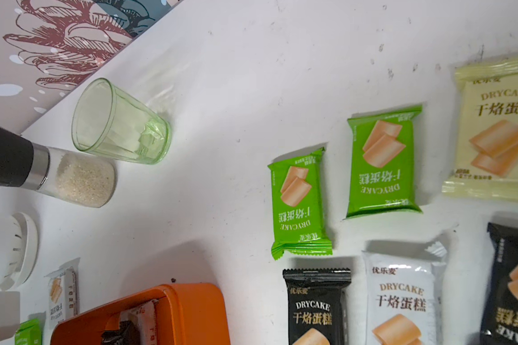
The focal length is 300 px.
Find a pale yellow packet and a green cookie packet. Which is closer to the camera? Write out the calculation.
Pale yellow packet: pixel (503, 88), depth ≈ 18.8 cm
Green cookie packet: pixel (297, 204), depth ≈ 24.6 cm
Compare the depths: 18.8 < 24.6
Answer: pale yellow packet
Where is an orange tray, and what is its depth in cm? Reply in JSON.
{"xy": [189, 306], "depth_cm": 24.5}
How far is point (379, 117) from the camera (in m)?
0.226
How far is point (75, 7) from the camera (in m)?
0.425
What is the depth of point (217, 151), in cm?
32.0
